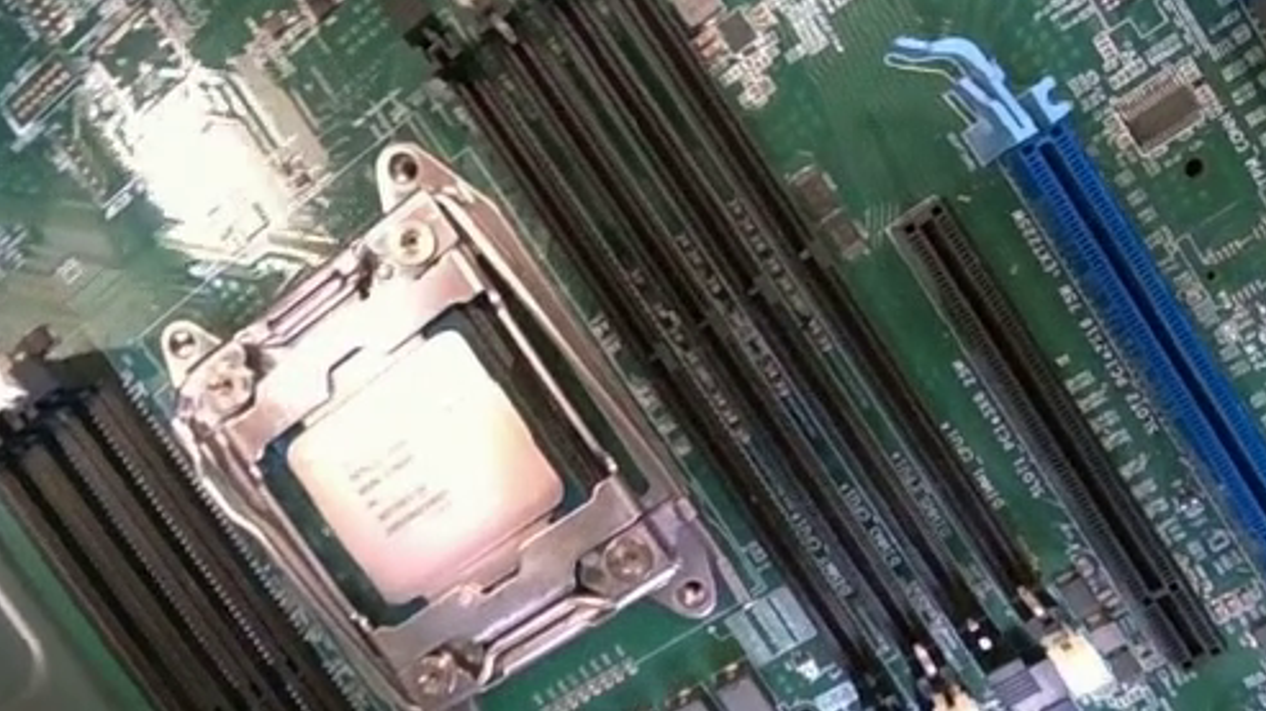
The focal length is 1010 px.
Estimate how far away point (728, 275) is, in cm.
17.3
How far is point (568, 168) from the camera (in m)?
0.177
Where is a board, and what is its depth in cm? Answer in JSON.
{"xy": [104, 211], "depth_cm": 19.7}
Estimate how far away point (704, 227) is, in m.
0.172
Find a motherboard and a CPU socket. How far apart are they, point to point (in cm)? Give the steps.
Motherboard: at (743, 309), depth: about 17.6 cm
CPU socket: at (417, 429), depth: about 18.7 cm
Offset across the image: about 6.1 cm
Depth offset = 18.7 - 17.6 = 1.1 cm
Total distance = sqrt(offset across the image^2 + depth offset^2) = sqrt(6.1^2 + 1.1^2) = 6.2 cm
